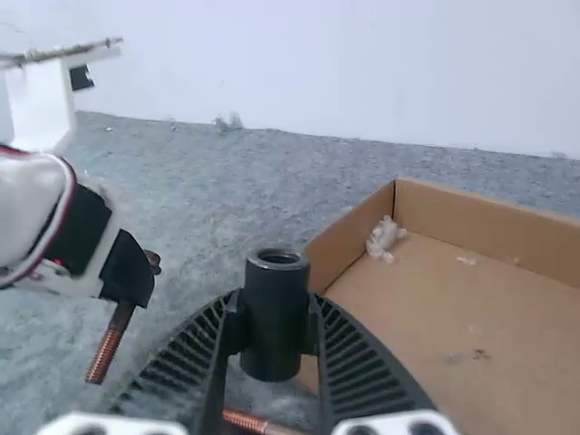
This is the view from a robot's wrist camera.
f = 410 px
[request] Pick the farther one: the surface at x=111, y=93 or the black sleeve located at x=274, y=307. Reply in plain English.
[reply] It would be the surface at x=111, y=93.
[request] Range to the surface at x=519, y=229? I need it in cm. Reply in plain English.
[reply] Approximately 24.4 cm.
[request] Distance of the surface at x=290, y=322 from the lens? I need it in cm. Reply in plain English.
[reply] It's about 11.5 cm away.
[request] Depth of the surface at x=269, y=314 from the viewer? I need it in cm. Reply in plain English.
[reply] I'd estimate 11.3 cm.
[request] Quick one: depth of the surface at x=101, y=71? I need it in cm. Reply in plain English.
[reply] I'd estimate 64.8 cm.
[request] In terms of distance from the camera, does the surface at x=101, y=73 exceed the surface at x=7, y=309?
[reply] yep
[request] Between the surface at x=111, y=93 and the black sleeve located at x=274, y=307, how far is it? I need it in cm. Reply in plain English.
[reply] 67.0 cm or so.
